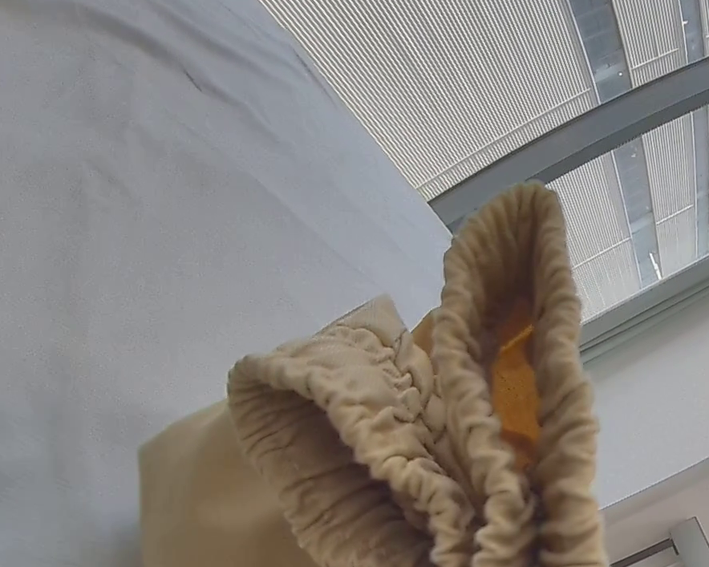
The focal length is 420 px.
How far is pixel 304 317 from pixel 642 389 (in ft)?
6.30

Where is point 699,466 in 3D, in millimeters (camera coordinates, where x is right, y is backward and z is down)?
(1572, -1348, 826)

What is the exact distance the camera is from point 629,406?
1.63 metres

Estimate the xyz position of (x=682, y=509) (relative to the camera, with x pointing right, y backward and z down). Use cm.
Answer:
(184.5, -164.8, 129.5)

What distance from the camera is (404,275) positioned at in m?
0.72

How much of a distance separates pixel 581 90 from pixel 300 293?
1.33 metres

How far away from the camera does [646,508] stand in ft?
5.83

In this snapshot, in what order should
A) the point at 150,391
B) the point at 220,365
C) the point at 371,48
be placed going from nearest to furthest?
the point at 150,391
the point at 220,365
the point at 371,48

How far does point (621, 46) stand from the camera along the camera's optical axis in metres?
1.12

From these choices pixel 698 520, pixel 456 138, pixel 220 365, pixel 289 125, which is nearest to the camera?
pixel 220 365

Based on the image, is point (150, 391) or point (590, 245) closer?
point (150, 391)

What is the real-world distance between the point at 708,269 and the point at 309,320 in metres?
2.06

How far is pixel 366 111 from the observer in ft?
4.18

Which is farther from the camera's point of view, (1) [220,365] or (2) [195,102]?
(2) [195,102]

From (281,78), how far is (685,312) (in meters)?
2.03

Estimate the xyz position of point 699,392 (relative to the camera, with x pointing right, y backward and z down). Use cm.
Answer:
(157.9, -143.3, 46.4)

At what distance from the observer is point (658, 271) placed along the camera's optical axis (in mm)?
1778

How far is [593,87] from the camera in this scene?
1235 mm

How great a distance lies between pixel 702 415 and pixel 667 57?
61.64 inches

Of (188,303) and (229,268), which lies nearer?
(188,303)

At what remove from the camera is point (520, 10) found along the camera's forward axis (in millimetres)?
1064

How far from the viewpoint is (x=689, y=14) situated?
3.317 ft

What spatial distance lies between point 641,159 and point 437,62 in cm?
88.5
